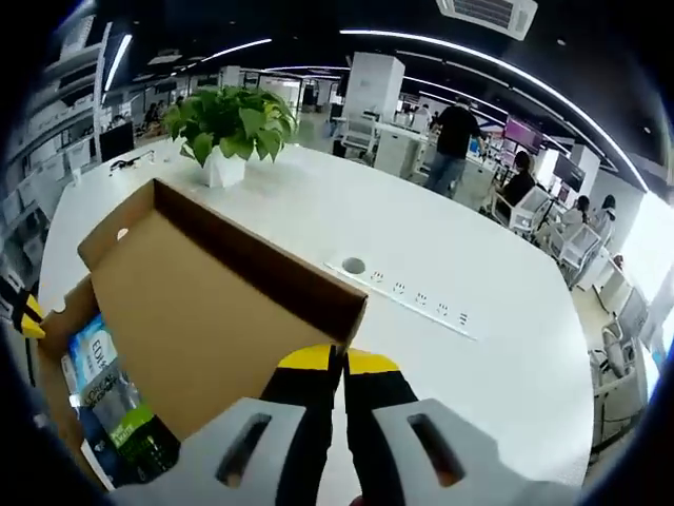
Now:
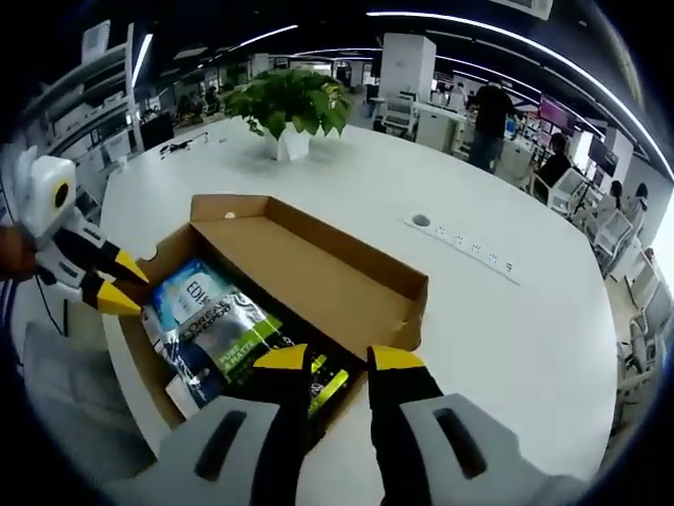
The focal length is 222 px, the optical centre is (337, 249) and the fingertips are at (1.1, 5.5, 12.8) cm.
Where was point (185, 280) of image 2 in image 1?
[93, 336]
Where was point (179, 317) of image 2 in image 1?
[86, 377]
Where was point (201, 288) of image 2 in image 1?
[102, 349]
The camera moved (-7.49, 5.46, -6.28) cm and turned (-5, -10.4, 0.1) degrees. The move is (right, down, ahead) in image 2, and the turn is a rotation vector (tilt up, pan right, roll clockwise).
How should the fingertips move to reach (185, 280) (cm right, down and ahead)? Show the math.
Match in image 1: (93, 336)
Lens distortion: too large to triangulate
Estimated depth ≈ 25.4 cm
Right of the camera ≈ -21.1 cm
Down from the camera ≈ 4.4 cm
Offset = (right, down, depth) - fingertips = (-21.1, 4.4, 25.4) - (1.1, 5.5, 12.8) = (-22.2, -1.1, 12.6) cm
Between the fingers? no
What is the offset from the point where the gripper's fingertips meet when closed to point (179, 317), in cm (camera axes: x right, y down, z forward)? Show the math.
Match in image 1: (86, 377)
Lens distortion: too large to triangulate
Estimated depth ≈ 21.2 cm
Right of the camera ≈ -19.4 cm
Down from the camera ≈ 8.4 cm
Offset = (right, down, depth) - fingertips = (-19.4, 8.4, 21.2) - (1.1, 5.5, 12.8) = (-20.5, 2.9, 8.4) cm
Between the fingers? no
